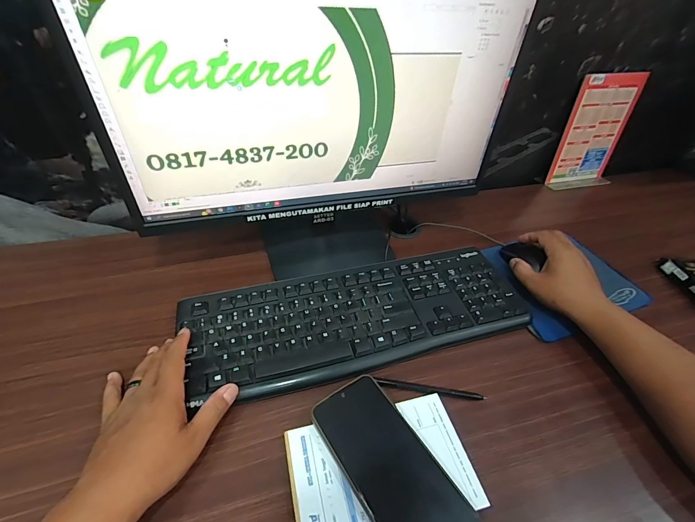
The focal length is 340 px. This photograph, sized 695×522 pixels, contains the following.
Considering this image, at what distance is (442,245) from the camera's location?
572 millimetres

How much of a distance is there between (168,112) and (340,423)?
14.31 inches

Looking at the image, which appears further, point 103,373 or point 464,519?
point 103,373

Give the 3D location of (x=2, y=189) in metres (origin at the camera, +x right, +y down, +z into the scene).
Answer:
(-0.490, -0.102, 0.484)

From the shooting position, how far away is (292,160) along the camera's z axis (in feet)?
1.412

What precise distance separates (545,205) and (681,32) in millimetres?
359

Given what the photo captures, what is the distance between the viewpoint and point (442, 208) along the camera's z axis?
0.619m

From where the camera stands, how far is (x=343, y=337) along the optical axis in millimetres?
407

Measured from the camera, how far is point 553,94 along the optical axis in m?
0.632

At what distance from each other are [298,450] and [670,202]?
3.091 ft

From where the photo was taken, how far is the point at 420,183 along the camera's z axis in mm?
514

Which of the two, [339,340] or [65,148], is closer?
[339,340]

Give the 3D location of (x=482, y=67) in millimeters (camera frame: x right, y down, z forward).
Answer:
(168, -241, 423)

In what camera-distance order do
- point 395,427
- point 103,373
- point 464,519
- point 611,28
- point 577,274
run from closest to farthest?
1. point 464,519
2. point 395,427
3. point 103,373
4. point 577,274
5. point 611,28

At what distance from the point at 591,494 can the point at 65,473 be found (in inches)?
19.29

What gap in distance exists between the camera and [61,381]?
1.215 feet

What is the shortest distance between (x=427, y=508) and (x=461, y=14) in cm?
50.4

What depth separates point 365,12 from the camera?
1.144ft

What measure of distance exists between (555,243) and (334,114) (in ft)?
1.116

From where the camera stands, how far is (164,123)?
1.186 ft

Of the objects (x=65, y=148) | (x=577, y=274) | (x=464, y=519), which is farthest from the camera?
(x=65, y=148)

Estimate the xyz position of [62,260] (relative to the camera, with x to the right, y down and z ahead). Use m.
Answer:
(-0.424, 0.000, 0.506)

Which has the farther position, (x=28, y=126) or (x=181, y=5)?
(x=28, y=126)
